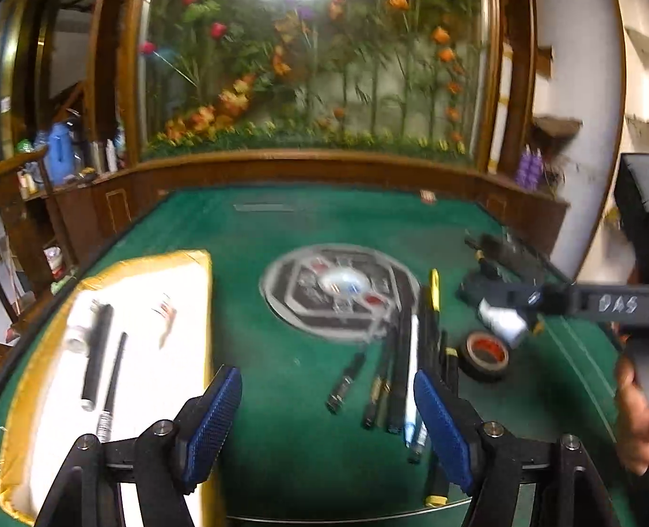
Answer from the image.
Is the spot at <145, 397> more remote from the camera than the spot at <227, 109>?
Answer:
No
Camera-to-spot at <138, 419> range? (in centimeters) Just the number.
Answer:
16.9
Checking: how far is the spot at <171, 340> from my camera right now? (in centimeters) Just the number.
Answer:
24.5
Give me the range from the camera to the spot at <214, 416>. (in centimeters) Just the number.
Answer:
7.6
